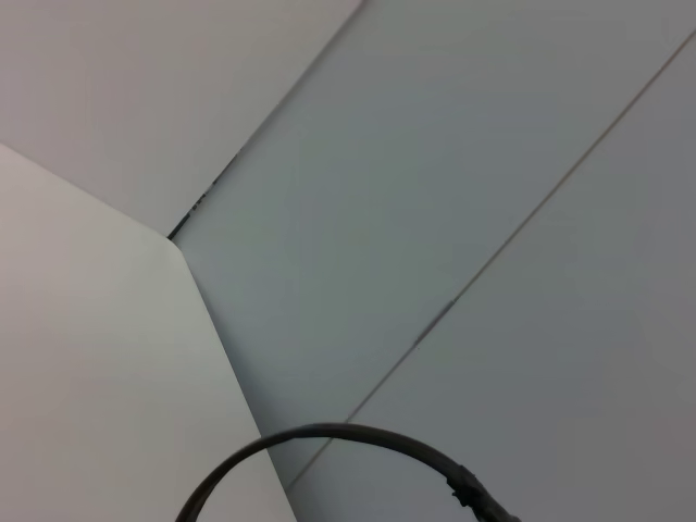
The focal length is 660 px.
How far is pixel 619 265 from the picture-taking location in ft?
1.470

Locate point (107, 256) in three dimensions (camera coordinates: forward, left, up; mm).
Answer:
(658, 246, 6)

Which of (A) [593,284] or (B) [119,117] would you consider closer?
(A) [593,284]

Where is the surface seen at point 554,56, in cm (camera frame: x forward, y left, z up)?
(56.6, -16.9, 17.6)

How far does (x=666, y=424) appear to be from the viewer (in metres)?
0.381

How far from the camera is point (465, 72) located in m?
0.626

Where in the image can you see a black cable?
(331, 432)

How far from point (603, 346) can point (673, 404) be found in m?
0.058

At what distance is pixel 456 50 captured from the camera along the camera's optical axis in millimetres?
647

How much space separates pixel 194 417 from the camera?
0.526 metres

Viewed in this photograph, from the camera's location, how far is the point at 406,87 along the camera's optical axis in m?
0.672

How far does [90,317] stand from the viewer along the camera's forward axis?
536 millimetres

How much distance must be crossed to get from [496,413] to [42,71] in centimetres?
56.1

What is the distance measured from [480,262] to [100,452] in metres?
0.305

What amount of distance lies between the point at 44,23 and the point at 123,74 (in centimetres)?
8.8

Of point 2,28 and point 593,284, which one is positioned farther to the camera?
point 2,28

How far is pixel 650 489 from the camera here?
37.0 centimetres

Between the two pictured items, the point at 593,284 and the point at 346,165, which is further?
the point at 346,165
